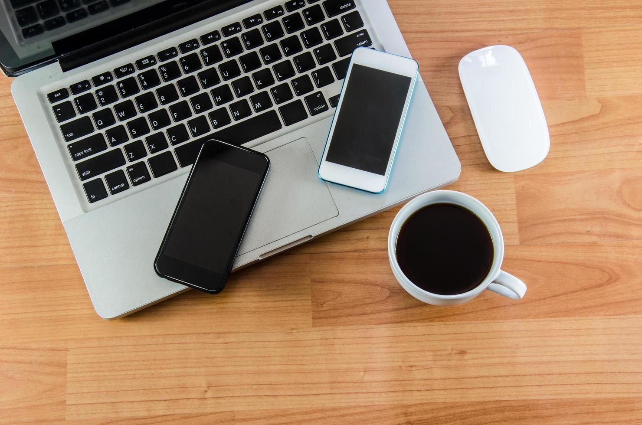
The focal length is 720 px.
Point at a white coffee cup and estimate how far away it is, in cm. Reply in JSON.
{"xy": [493, 228], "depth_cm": 57.4}
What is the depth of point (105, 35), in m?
0.625
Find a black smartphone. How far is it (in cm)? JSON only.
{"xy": [212, 216], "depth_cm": 61.5}
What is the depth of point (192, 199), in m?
0.617
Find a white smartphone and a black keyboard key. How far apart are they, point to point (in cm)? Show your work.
White smartphone: pixel (369, 119), depth ≈ 61.7 cm
Black keyboard key: pixel (232, 135), depth ≈ 62.2 cm
Gap in the image plane ≈ 11.9 cm
Depth gap = 62.2 − 61.7 = 0.5 cm
Straight-line distance = √(gap in the image plane² + depth gap²) = √(11.9² + 0.5²) = 11.9 cm
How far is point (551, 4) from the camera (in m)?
0.670
